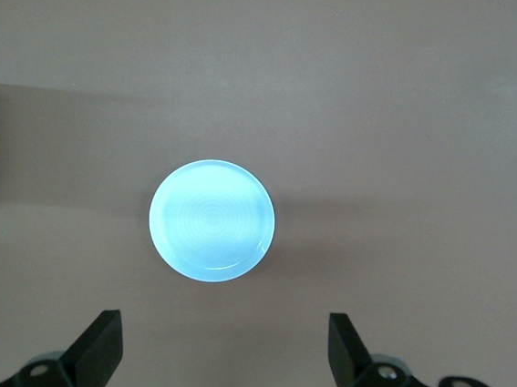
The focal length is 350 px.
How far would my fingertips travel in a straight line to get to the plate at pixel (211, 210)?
375 mm

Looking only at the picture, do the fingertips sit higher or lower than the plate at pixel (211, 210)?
lower

